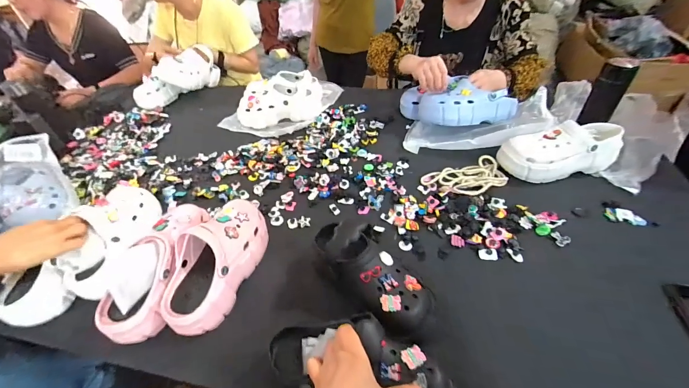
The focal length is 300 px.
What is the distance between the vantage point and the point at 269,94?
2.994ft

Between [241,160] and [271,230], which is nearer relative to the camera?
[271,230]

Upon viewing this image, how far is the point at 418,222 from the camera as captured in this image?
0.623 metres

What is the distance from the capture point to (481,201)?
63.9 cm

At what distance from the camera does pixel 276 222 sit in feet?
2.174

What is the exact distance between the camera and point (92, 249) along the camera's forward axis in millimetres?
536

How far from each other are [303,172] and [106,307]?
0.470 metres

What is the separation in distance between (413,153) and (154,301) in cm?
65.0

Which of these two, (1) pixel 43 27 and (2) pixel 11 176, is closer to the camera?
(2) pixel 11 176

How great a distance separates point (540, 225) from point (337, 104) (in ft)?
2.309

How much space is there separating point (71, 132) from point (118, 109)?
0.653ft

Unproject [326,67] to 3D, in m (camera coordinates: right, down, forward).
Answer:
(-0.111, -0.761, 1.808)

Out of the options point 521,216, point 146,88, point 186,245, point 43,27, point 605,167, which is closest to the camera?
point 186,245

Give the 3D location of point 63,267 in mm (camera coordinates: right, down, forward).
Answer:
(-495, 130, 526)

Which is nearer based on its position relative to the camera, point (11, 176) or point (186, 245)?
point (186, 245)

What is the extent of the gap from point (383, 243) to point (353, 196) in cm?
14.5

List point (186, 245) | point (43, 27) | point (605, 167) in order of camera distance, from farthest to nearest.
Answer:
point (43, 27) > point (605, 167) > point (186, 245)

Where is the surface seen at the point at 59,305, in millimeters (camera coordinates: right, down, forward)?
(-504, 198, 529)

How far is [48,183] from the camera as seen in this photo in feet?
2.326

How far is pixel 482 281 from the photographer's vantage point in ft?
1.858

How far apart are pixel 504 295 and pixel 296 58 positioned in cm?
264.6

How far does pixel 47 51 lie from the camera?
1455 millimetres

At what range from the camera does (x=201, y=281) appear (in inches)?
19.68
